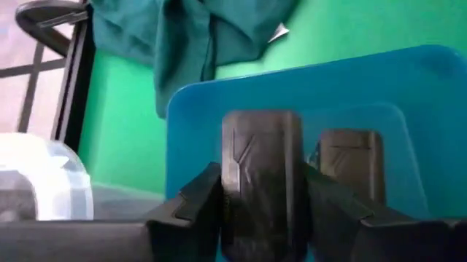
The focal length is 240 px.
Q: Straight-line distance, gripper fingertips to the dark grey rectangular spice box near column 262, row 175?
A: 2.3 cm
